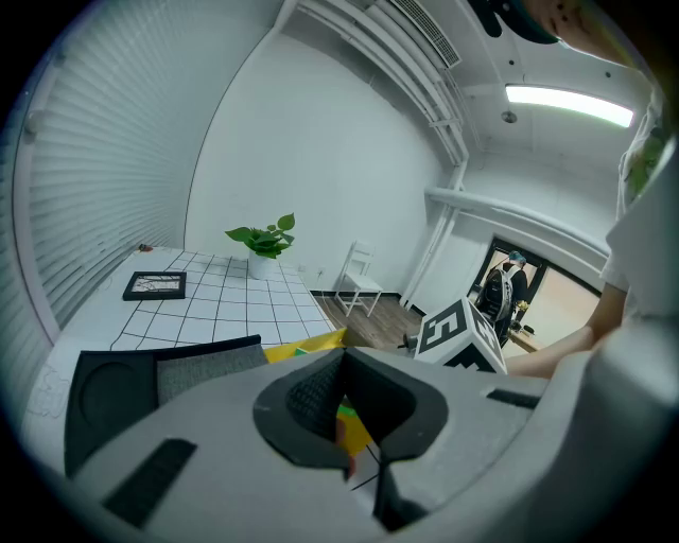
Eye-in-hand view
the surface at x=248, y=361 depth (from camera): 7.3 inches
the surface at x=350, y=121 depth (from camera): 53.0 inches
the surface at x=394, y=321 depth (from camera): 86.7 inches
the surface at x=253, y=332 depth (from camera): 11.9 inches
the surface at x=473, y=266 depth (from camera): 83.3 inches
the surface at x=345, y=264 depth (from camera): 83.1 inches
